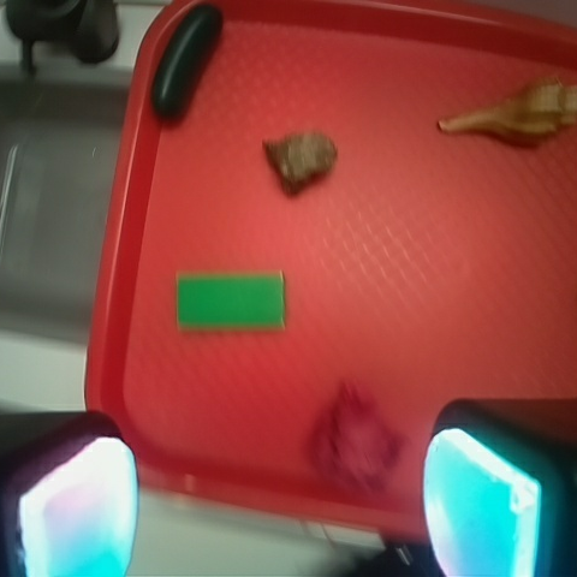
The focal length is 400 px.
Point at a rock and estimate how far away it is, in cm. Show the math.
Location: (302, 159)
Endpoints: (275, 170), (331, 141)
Apparent size = √((331 − 275)² + (170 − 141)²) = 63 px
True size ≈ 3.5 cm
Depth = focal length × true size / apparent size = 400 × 3.5 / 63 = 22.2 cm
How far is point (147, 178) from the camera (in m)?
0.246
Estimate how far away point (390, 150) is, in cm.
23.7
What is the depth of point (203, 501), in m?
0.230
